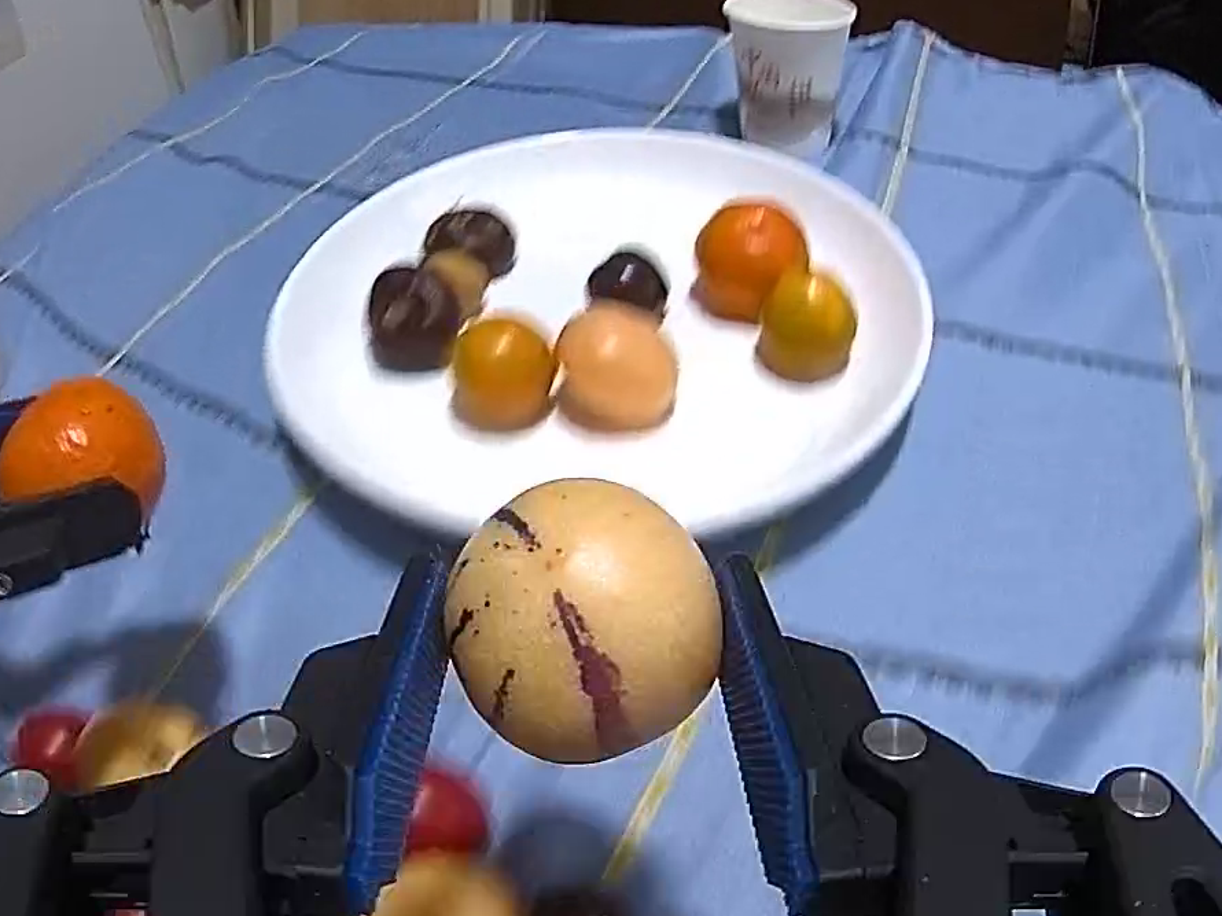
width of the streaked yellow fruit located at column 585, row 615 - 3.7 centimetres
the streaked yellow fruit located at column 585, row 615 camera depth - 10.2 centimetres
